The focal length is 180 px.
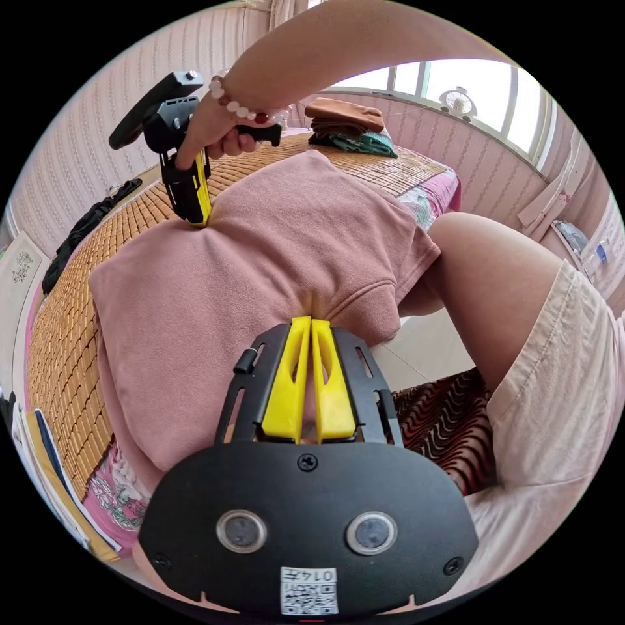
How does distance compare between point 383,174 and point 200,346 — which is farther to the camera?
point 383,174

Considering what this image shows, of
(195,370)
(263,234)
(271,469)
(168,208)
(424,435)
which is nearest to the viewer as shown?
(271,469)

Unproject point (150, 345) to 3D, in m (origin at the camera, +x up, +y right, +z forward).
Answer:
(-0.020, -0.127, 0.108)

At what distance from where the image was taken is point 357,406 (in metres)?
0.068

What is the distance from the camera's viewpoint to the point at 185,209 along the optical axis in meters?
0.147

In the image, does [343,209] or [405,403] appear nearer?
[343,209]

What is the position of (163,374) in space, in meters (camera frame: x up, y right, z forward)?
(-0.041, -0.113, 0.106)

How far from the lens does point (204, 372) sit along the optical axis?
0.118m

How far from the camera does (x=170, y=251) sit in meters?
0.137

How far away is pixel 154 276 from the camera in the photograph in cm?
12.5

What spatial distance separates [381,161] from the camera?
1.395ft

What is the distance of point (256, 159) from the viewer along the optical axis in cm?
42.0

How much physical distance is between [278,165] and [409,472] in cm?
32.0

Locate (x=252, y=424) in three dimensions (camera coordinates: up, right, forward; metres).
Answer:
(-0.040, -0.023, 0.061)

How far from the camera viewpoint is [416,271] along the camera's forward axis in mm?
207

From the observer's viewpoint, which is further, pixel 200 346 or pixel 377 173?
pixel 377 173

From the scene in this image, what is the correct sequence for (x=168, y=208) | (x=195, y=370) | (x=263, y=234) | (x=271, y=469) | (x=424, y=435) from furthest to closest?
(x=168, y=208), (x=424, y=435), (x=263, y=234), (x=195, y=370), (x=271, y=469)

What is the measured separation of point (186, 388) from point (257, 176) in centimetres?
24.6

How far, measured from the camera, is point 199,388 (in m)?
0.113

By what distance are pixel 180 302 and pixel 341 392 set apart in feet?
0.457

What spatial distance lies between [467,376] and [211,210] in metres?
0.398

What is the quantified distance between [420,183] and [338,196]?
377mm

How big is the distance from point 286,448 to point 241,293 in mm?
119
